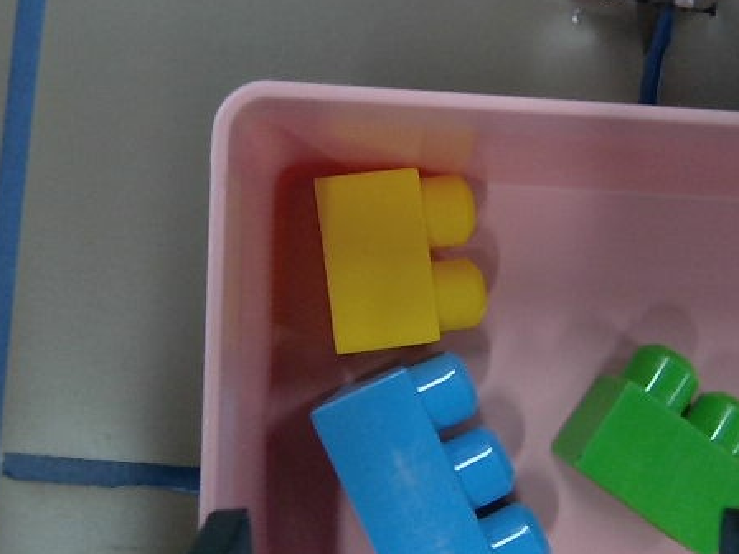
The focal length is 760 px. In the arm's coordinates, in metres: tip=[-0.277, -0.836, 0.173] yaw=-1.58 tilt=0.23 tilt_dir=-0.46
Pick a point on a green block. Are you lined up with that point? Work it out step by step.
Green block: pixel (667, 454)
Where the gripper would land: (437, 437)
Gap right in the image ≈ 0.085 m
Gap up in the image ≈ -0.009 m
Image right, in the arm's axes = (cos(yaw), sin(yaw)) = (cos(-1.58), sin(-1.58)) = (-0.009, -1.000)
Image up, in the arm's axes = (-sin(yaw), cos(yaw)) = (1.000, -0.009)
Move = gap right * image right + gap up * image up = 0.085 * (-0.009, -1.000) + (-0.009) * (1.000, -0.009) = (-0.010, -0.085) m
Target = tip + move = (-0.277, -0.836) + (-0.010, -0.085) = (-0.287, -0.921) m
Distance to move = sqrt((-0.010)^2 + (-0.085)^2) = 0.086 m
Lined up (within 0.02 m)? 0.086 >= 0.02, so no
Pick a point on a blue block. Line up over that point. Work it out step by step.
Blue block: pixel (414, 483)
Where the gripper would land: (437, 437)
Gap right in the image ≈ -0.009 m
Gap up in the image ≈ -0.016 m
Image right, in the arm's axes = (cos(yaw), sin(yaw)) = (cos(-1.58), sin(-1.58)) = (-0.009, -1.000)
Image up, in the arm's axes = (-sin(yaw), cos(yaw)) = (1.000, -0.009)
Move = gap right * image right + gap up * image up = -0.009 * (-0.009, -1.000) + (-0.016) * (1.000, -0.009) = (-0.016, 0.009) m
Target = tip + move = (-0.277, -0.836) + (-0.016, 0.009) = (-0.293, -0.827) m
Distance to move = sqrt((-0.016)^2 + 0.009^2) = 0.018 m
Lined up before the move (within 0.02 m)? 0.018 < 0.02, so yes
